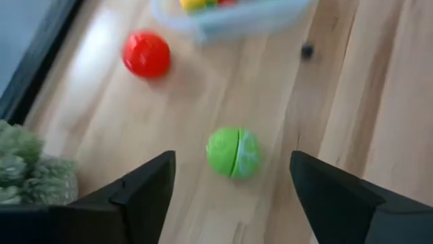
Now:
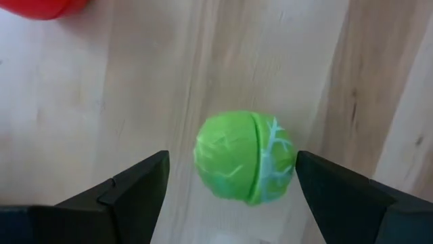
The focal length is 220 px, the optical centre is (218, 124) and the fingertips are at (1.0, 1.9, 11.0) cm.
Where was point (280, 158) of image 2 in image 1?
[249, 146]
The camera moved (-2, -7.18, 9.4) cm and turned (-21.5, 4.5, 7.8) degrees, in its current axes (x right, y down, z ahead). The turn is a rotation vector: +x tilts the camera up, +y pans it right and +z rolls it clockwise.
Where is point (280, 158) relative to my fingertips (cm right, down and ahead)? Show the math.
Match in image 1: (249, 146)
Lens distortion: small
Without the rotation = (249, 146) rotated by (21.5, -4.5, -7.8) degrees = (229, 59)
Disparity in y = 59 - 158 = -99 px
Pixels from centre = 59 - 124 = -65 px
Depth = (focal length * move down - pixels from centre * move ahead) / disparity = (220 * (-7.18) - (-65) * 9.4) / (-99) = (-1579.6 - (-611)) / (-99) = -968.6 / (-99) = 9.8 cm
Right of the camera = (x - centre x) * depth / focal length = (280 - 218) * 9.8 / 220 = 2.8 cm
Down from the camera = (y - centre y) * depth / focal length = (158 - 124) * 9.8 / 220 = 1.5 cm
From the fingertips = (right, down, depth) - fingertips = (2.8, 1.5, 9.8) - (1.0, 1.9, 11.0) = (1.8, -0.4, -1.2) cm
If I closed now, would that point be between the fingertips? yes
